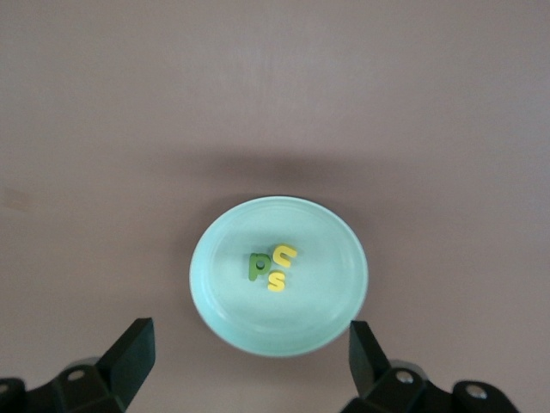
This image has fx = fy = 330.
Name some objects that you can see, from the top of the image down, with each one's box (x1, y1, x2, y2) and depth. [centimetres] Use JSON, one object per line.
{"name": "turquoise plate", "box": [190, 196, 368, 356], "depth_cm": 39.2}
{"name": "green letter p", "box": [248, 253, 272, 281], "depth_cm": 38.9}
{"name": "yellow letter s", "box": [268, 270, 285, 292], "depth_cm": 39.2}

